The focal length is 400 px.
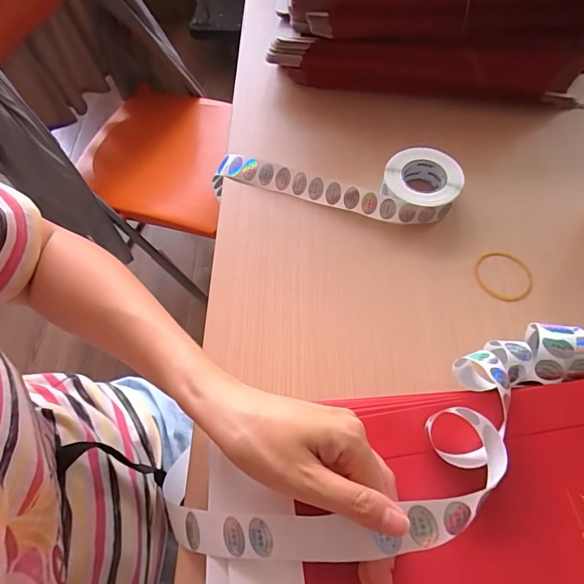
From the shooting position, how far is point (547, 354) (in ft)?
0.937

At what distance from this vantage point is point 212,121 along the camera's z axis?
2.920ft

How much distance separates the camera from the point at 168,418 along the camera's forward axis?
0.462 meters

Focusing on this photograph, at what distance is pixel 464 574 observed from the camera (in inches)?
9.28

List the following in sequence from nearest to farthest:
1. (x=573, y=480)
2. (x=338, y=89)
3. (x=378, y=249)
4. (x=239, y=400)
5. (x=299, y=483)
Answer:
1. (x=299, y=483)
2. (x=239, y=400)
3. (x=573, y=480)
4. (x=378, y=249)
5. (x=338, y=89)

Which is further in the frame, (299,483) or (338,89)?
(338,89)

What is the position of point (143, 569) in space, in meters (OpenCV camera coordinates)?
(-0.136, 0.255, 0.372)

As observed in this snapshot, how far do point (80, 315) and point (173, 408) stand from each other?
21.3cm

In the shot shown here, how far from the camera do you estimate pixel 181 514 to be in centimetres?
27.7

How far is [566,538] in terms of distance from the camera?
24.4 centimetres

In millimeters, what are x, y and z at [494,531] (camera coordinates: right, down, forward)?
(123, 146, 246)

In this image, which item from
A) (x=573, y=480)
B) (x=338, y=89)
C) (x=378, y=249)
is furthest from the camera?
(x=338, y=89)

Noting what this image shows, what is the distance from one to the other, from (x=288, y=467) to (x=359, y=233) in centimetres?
26.0

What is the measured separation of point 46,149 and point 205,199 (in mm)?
287

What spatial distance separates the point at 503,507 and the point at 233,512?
0.168 m

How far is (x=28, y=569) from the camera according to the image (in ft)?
0.846

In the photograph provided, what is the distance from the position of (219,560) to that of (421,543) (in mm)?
125

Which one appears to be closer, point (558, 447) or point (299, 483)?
point (299, 483)

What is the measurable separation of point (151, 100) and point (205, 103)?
18.2 cm

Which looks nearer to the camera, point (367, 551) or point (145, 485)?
point (367, 551)

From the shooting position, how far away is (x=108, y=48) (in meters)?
0.880

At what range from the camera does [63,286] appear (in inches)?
11.88

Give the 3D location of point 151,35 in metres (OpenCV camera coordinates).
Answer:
(-0.295, -0.539, 0.848)
